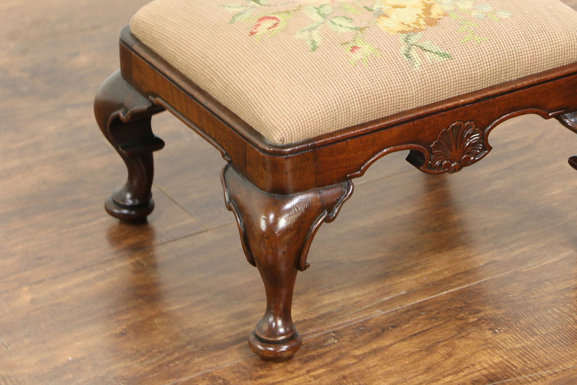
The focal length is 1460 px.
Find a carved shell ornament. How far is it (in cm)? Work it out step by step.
Position in the image: (457, 147)
Opposite edges: (431, 165), (482, 131)
Apparent span = sqrt((482 - 431)^2 + (165 - 131)^2) = 61 px
Actual span: about 6.2 cm
Depth = focal length * actual span / apparent span = 1460 * 6.2 / 61 = 148.4 cm
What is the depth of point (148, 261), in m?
1.623
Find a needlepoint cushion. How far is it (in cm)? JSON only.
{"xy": [362, 35], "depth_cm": 143.0}
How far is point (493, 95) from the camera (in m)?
1.452
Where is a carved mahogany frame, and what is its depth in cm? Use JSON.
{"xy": [345, 154], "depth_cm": 140.2}
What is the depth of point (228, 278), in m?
1.588
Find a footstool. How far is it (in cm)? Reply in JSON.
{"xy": [356, 91], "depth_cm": 138.2}
